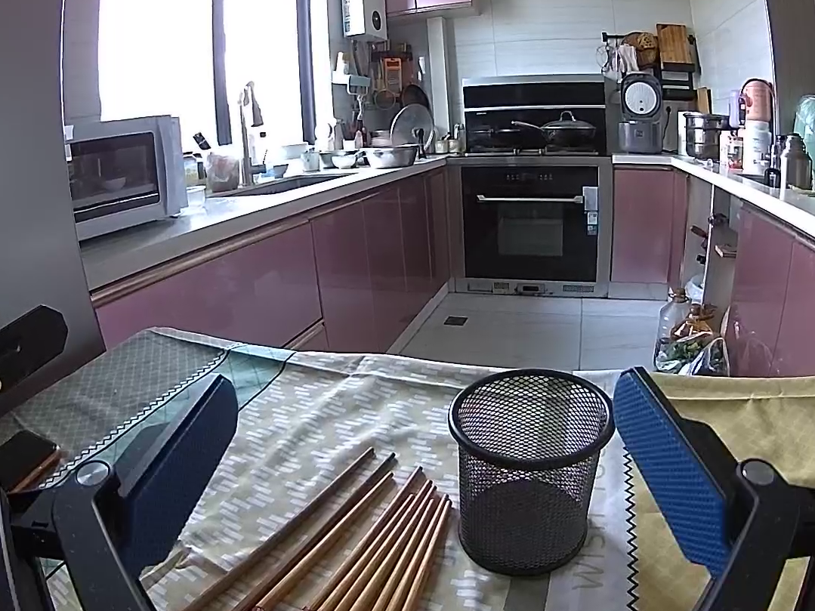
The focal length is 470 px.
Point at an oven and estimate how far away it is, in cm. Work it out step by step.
Position in the image: (530, 225)
Edges: (459, 226), (610, 226)
Size in the image = 610 - 459 = 151 px
True size: about 83.6 cm
Depth = focal length * true size / size in the image = 470 * 83.6 / 151 = 260.2 cm
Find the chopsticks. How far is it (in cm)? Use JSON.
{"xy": [345, 565], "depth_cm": 22.8}
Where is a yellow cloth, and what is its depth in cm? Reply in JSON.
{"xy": [798, 436], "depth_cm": 26.7}
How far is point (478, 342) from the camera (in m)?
2.085
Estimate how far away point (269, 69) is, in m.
2.152
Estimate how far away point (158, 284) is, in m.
0.773
